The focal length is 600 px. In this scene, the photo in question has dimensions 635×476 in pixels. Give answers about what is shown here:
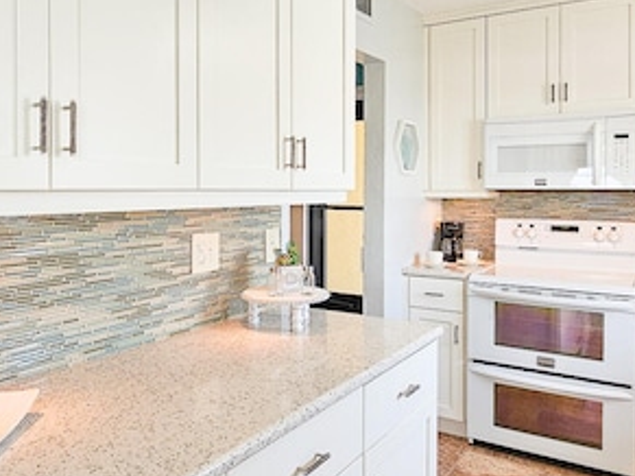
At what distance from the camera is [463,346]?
3.30 metres

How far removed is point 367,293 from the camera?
3.27 metres

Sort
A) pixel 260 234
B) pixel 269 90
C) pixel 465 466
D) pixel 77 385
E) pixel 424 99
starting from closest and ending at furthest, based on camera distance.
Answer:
pixel 77 385
pixel 269 90
pixel 260 234
pixel 465 466
pixel 424 99

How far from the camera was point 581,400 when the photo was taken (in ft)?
9.77

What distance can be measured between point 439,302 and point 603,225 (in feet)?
3.31

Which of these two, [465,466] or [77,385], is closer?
[77,385]

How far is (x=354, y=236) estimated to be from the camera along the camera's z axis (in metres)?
4.57

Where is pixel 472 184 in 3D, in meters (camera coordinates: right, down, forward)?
(0.89, -0.32, 3.56)

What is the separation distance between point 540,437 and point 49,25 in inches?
115

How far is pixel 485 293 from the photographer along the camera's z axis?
10.3ft

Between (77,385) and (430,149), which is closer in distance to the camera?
(77,385)

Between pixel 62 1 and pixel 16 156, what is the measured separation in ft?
1.00

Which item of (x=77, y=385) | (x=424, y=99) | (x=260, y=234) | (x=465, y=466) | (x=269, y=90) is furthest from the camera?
(x=424, y=99)

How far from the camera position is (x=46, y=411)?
1.20m

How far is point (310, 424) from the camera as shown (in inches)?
52.1

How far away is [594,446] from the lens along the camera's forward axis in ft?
9.78

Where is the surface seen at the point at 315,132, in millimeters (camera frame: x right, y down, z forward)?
(-12, -339, 1876)

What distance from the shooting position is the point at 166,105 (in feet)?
4.30

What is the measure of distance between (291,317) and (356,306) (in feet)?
8.86

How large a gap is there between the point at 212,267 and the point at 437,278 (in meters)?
1.73

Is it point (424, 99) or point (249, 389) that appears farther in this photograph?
point (424, 99)

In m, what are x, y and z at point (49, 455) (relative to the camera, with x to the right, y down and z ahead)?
(-0.46, 0.37, 1.02)

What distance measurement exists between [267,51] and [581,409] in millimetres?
2349
